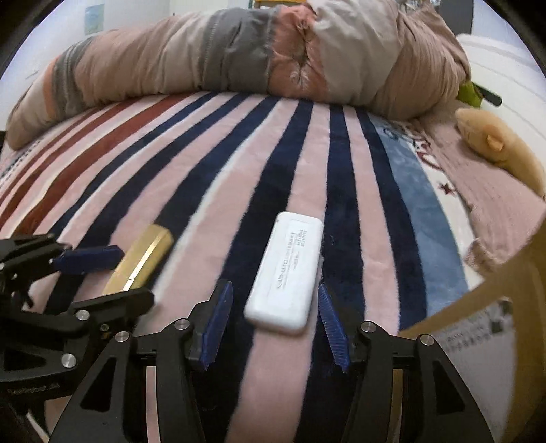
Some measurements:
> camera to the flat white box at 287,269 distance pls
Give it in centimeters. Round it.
13 centimeters
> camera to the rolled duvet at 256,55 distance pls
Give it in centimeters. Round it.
31 centimeters
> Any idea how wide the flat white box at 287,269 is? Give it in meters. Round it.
0.04 meters
